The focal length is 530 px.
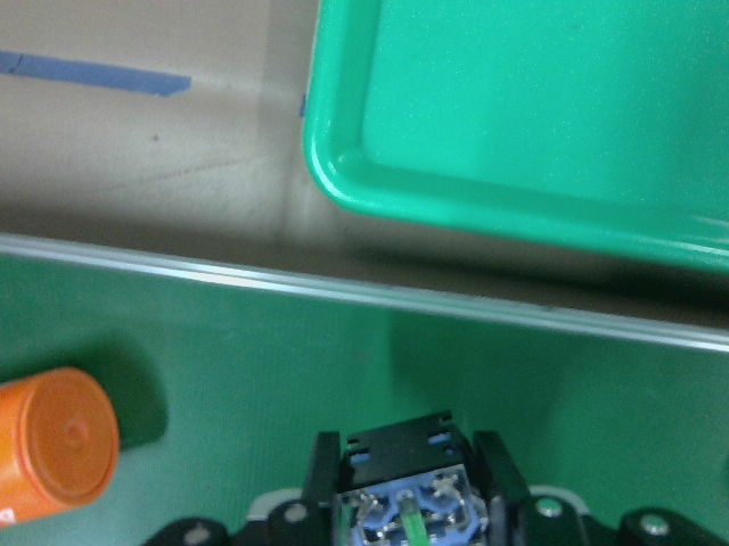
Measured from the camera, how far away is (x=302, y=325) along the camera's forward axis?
7.31 inches

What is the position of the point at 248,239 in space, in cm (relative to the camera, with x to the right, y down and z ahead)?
(-5.6, -1.6, 25.2)

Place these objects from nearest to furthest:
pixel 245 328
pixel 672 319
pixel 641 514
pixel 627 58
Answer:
pixel 641 514 < pixel 245 328 < pixel 627 58 < pixel 672 319

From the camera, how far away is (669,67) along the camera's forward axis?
0.739 ft

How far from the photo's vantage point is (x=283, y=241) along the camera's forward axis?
0.826 ft

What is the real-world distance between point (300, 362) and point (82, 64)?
173 mm

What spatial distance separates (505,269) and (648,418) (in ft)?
0.290

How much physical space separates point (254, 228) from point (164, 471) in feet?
0.366

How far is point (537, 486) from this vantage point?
0.639ft

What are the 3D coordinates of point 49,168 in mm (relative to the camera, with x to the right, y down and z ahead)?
(-150, -50, 251)

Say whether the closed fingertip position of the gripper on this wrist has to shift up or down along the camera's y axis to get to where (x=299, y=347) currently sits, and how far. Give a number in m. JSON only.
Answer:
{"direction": "up", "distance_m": 0.031}

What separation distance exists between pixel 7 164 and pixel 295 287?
170 millimetres

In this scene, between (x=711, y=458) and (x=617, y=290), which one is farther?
(x=617, y=290)

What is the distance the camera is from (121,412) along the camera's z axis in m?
0.195

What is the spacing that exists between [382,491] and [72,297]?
0.422 ft

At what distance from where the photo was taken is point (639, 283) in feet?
0.811

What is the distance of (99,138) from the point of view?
0.246 metres

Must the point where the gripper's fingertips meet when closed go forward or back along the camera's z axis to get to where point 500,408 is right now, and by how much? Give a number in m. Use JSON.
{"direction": "forward", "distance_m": 0.029}

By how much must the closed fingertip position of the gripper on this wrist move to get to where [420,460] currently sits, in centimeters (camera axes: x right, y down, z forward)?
(0.2, -0.8, -2.0)

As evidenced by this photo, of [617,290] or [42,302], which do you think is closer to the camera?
[42,302]

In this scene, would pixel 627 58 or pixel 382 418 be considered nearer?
pixel 382 418

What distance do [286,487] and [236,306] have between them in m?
0.072

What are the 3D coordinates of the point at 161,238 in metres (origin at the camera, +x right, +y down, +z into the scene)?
(-0.099, -0.017, 0.255)

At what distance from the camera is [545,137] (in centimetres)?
23.4

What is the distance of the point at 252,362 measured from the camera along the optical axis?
18.9 centimetres

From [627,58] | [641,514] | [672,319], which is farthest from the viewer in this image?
[672,319]

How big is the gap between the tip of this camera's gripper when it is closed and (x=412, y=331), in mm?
45
